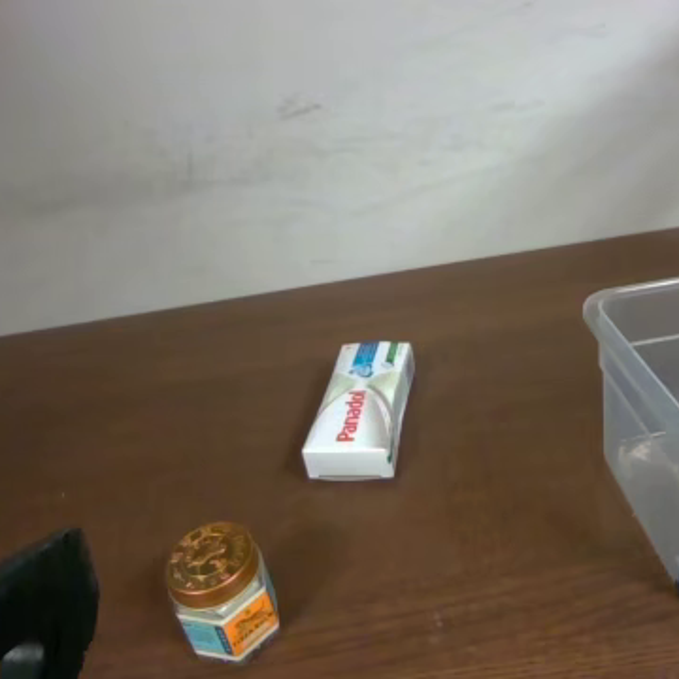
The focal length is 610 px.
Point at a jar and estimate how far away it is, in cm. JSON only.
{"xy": [219, 585], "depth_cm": 24.7}
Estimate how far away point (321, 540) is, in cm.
32.7
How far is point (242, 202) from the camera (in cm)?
57.9
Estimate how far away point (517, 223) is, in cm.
61.1
